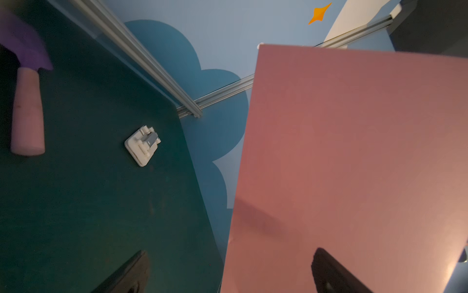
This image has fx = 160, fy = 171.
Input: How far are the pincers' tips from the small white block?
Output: Straight-line range from the fingertips to the small white block: 13.8 inches.
